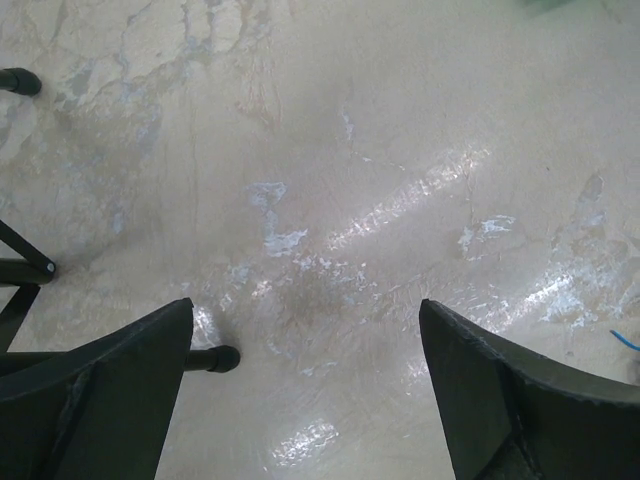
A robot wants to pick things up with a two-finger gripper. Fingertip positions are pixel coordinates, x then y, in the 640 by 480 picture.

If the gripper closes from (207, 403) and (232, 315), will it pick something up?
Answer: Yes

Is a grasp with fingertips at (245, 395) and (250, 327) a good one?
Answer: No

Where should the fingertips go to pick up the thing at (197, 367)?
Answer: [[199, 333], [235, 379]]

